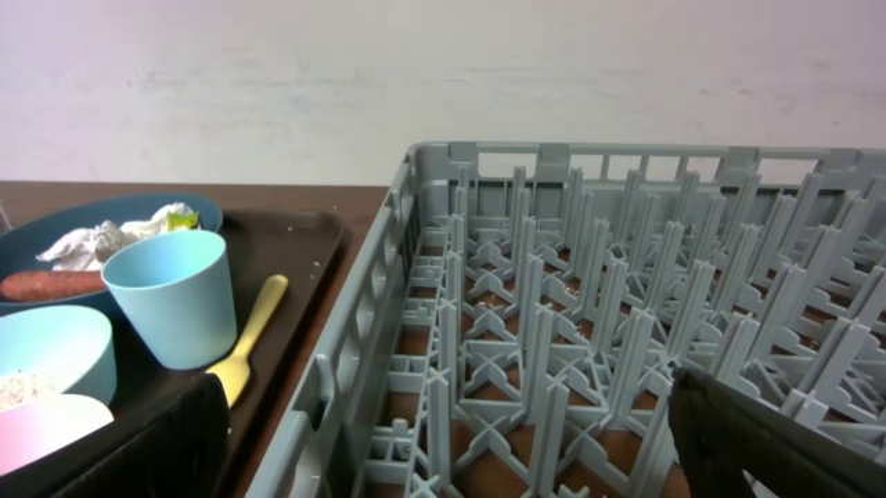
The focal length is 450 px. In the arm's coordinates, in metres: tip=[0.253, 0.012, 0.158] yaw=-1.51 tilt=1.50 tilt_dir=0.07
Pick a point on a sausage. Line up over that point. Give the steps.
Sausage: at (29, 285)
Going straight down, the gripper lands: below the image
Error right in the image ≈ -0.348 m
Error up in the image ≈ 0.239 m
Image right, in the arm's axes = (cos(yaw), sin(yaw)) = (cos(-1.51), sin(-1.51)) = (0.061, -0.998)
Image up, in the arm's axes = (-sin(yaw), cos(yaw)) = (0.998, 0.061)
Move = error right × image right + error up × image up = -0.348 × (0.061, -0.998) + 0.239 × (0.998, 0.061) = (0.217, 0.362) m
New position = tip + move = (0.253, 0.012) + (0.217, 0.362) = (0.470, 0.374) m
Distance to move = √(0.217² + 0.362²) = 0.422 m
Lined up before the move (within 0.02 m)? 0.422 ≥ 0.02, so no
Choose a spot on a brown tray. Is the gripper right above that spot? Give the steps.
Brown tray: at (287, 244)
Going straight down, the gripper lands: below the image
Error right in the image ≈ -0.174 m
Error up in the image ≈ 0.360 m
Image right, in the arm's axes = (cos(yaw), sin(yaw)) = (cos(-1.51), sin(-1.51)) = (0.061, -0.998)
Image up, in the arm's axes = (-sin(yaw), cos(yaw)) = (0.998, 0.061)
Move = error right × image right + error up × image up = -0.174 × (0.061, -0.998) + 0.360 × (0.998, 0.061) = (0.349, 0.196) m
New position = tip + move = (0.253, 0.012) + (0.349, 0.196) = (0.602, 0.208) m
Distance to move = √(0.349² + 0.196²) = 0.400 m
Lined up (within 0.02 m)? 0.400 ≥ 0.02, so no
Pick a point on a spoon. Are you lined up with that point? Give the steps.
Spoon: at (231, 368)
Going straight down, the gripper lands: below the image
Error right in the image ≈ -0.156 m
Error up in the image ≈ 0.170 m
Image right, in the arm's axes = (cos(yaw), sin(yaw)) = (cos(-1.51), sin(-1.51)) = (0.061, -0.998)
Image up, in the arm's axes = (-sin(yaw), cos(yaw)) = (0.998, 0.061)
Move = error right × image right + error up × image up = -0.156 × (0.061, -0.998) + 0.170 × (0.998, 0.061) = (0.160, 0.166) m
New position = tip + move = (0.253, 0.012) + (0.160, 0.166) = (0.413, 0.178) m
Distance to move = √(0.160² + 0.166²) = 0.231 m
Lined up (within 0.02 m)? 0.231 ≥ 0.02, so no
